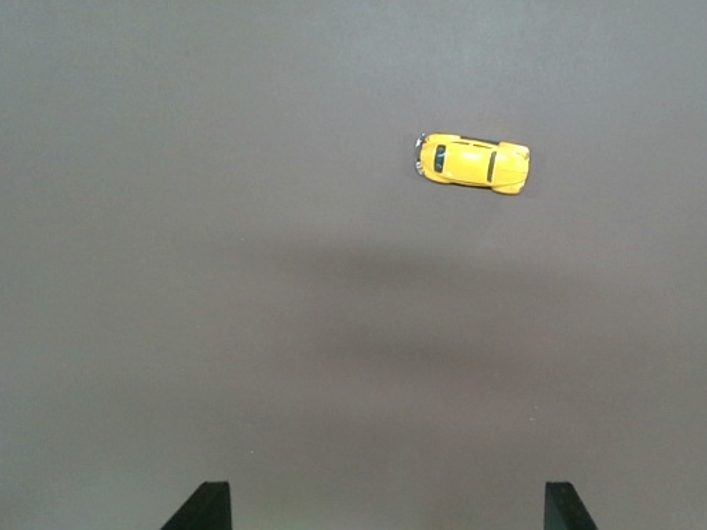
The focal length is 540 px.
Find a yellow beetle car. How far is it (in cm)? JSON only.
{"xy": [473, 165], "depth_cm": 50.5}
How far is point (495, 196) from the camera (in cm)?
54.7
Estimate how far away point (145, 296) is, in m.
0.596
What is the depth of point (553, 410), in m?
0.613
